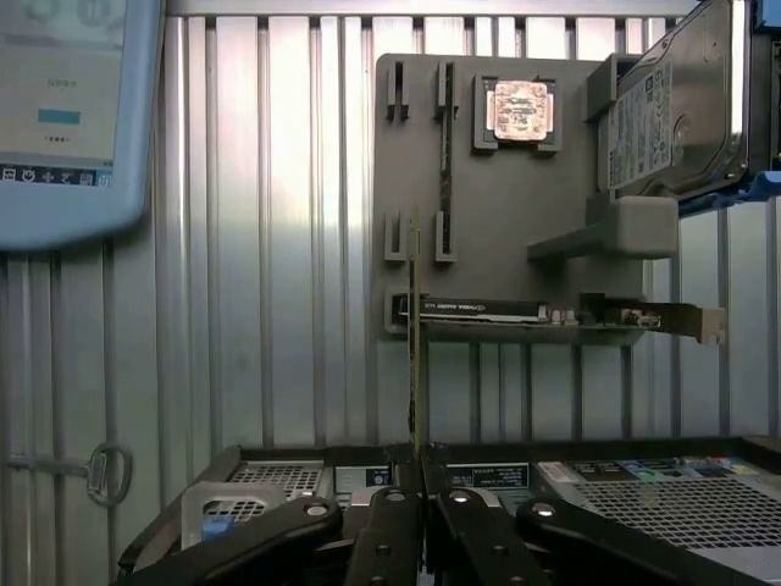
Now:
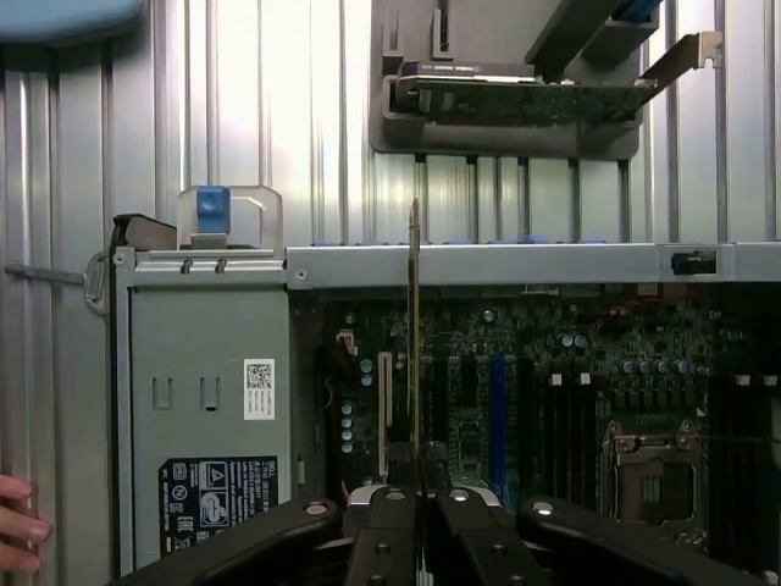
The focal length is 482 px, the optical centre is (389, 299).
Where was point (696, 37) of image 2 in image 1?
[699, 311]
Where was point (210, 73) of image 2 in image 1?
[211, 261]
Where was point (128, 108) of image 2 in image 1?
[130, 296]
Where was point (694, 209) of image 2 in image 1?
[696, 393]
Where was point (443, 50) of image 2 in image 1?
[446, 252]
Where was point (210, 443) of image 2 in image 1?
out of view
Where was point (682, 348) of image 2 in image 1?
hidden
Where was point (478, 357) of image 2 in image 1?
hidden
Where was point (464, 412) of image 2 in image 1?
out of view
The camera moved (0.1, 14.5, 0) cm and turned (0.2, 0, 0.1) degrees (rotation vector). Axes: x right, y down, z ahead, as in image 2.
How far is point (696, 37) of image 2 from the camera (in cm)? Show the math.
Same point in image 1: (699, 311)
Lens distortion: small
Corrected for the turn = (699, 311) rotated by (-0.2, 0, -0.1) degrees = (699, 312)
Shift in y = 312 - 37 = 275 px
Pixels from centre = 312 - 299 = 13 px
Depth = (focal length · move down - pixels from centre · move ahead) / shift = (482 · 14.5 - 13 · 0) / 275 = (6989 - 0) / 275 = 6989 / 275 = 25.4 cm
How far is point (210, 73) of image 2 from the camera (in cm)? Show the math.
Same point in image 1: (211, 261)
Lens distortion: small
Corrected for the turn = (211, 261) rotated by (-0.2, 0, -0.1) degrees = (211, 263)
Shift in y = 263 - 73 = 190 px
Pixels from centre = 263 - 299 = -36 px
Depth = (focal length · move down - pixels from centre · move ahead) / shift = (482 · 14.5 - (-36) · 0) / 190 = (6989 - 0) / 190 = 6989 / 190 = 36.8 cm
